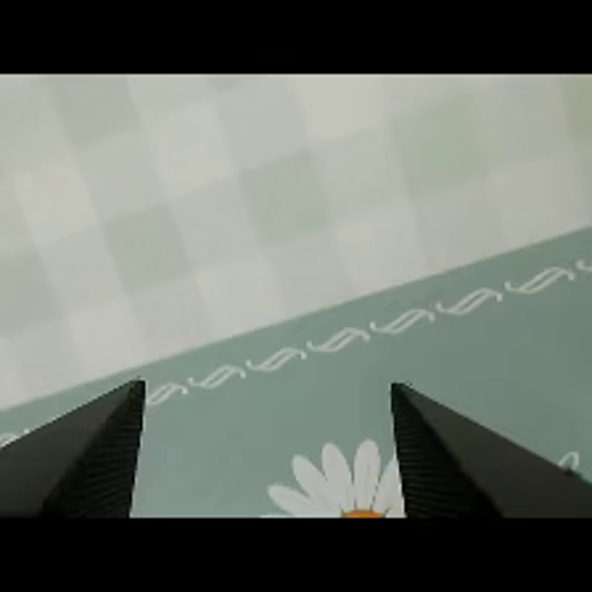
Q1. How far is the spot at x=371, y=255 from where the picture was taken, in meters? Reply in plain English.
A1. It's about 0.322 meters away.

Q2. Work out how far the spot at x=551, y=196 is from the camera's viewpoint. [meters] Reply in plain English.
A2. It's about 0.304 meters away.

Q3. how far away is the spot at x=262, y=239 from the camera in this shot
[meters] Reply in plain English.
A3. 0.328 meters.

Q4. Depth reading at the spot at x=315, y=181, in meters? Reply in plain English.
A4. Around 0.318 meters.

Q5. Give me the depth of the spot at x=281, y=492. [meters] Reply in plain English.
A5. It's about 0.356 meters away.

Q6. Work out how far the spot at x=220, y=373 is from the camera's viewpoint. [meters] Reply in plain English.
A6. The camera is 0.347 meters from the spot at x=220, y=373.

